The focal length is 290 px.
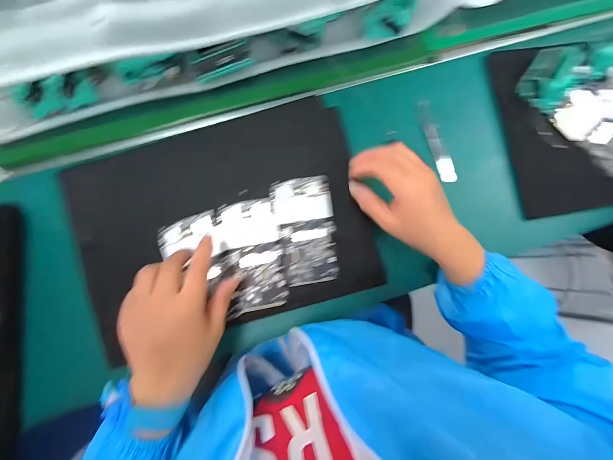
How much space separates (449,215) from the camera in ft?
1.014

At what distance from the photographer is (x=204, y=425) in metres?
0.263

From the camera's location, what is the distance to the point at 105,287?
0.357 m

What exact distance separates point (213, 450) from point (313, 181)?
289 mm

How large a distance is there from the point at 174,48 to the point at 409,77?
305mm

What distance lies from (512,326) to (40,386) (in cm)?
53.5

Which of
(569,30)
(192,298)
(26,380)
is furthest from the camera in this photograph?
(569,30)

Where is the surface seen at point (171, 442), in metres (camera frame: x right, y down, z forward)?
(-0.126, 0.198, 0.270)

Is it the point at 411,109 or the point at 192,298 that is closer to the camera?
the point at 192,298

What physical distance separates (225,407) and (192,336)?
0.069 metres

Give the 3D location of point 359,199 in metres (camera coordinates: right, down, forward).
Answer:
(0.058, -0.033, 0.319)

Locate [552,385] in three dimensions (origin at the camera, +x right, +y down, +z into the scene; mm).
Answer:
(222, 140, 261)

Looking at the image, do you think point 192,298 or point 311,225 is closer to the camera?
point 192,298

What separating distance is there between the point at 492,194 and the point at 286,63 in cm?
34.2

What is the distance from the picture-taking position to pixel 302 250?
357 millimetres

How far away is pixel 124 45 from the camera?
311 mm

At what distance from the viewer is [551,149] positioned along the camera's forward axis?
1.359 ft

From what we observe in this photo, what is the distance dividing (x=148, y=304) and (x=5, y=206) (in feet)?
0.805

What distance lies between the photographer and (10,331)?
33.1 cm

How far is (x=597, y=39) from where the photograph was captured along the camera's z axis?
38.3 centimetres

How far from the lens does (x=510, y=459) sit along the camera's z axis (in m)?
0.176

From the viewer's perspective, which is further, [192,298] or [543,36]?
[543,36]

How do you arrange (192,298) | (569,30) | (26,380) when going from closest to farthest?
(192,298), (26,380), (569,30)
